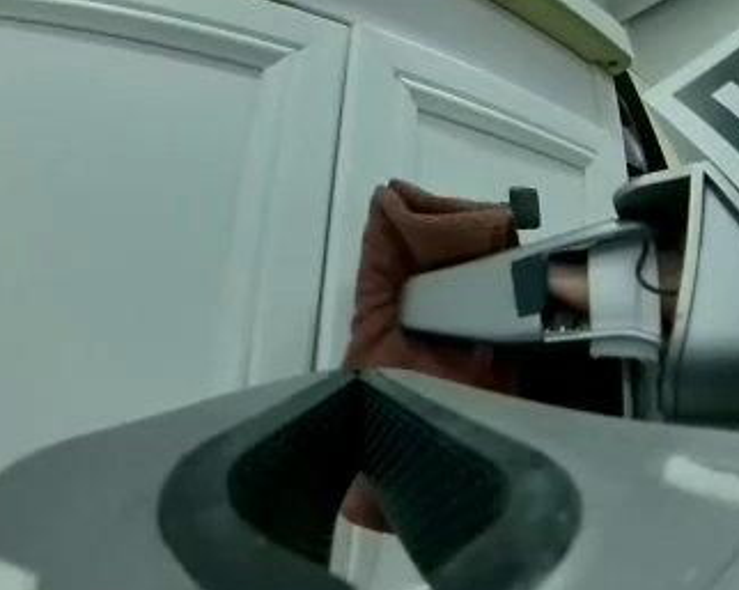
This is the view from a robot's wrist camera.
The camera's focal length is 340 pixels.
Am I right that the spot at pixel column 230, row 150 is closer to the camera than the spot at pixel column 664, row 191, or not? Write 1 for yes and 0 for no.
0
Estimate the camera's range to the spot at pixel column 187, row 33. (in centimeters)
14
Camera-to-spot at pixel column 629, row 343 range, in centimeters?
9
